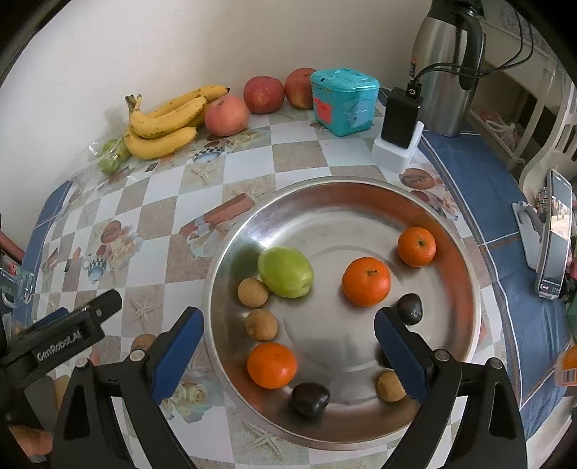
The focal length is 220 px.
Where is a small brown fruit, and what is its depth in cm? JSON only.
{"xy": [253, 293], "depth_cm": 17.5}
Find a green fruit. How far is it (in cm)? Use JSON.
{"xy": [285, 271], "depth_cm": 16.8}
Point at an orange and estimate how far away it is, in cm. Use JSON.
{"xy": [271, 365], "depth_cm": 13.9}
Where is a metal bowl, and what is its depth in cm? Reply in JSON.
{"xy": [339, 220], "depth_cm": 21.7}
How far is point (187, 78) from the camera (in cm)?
31.5
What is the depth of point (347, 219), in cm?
21.6
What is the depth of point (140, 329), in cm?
19.0
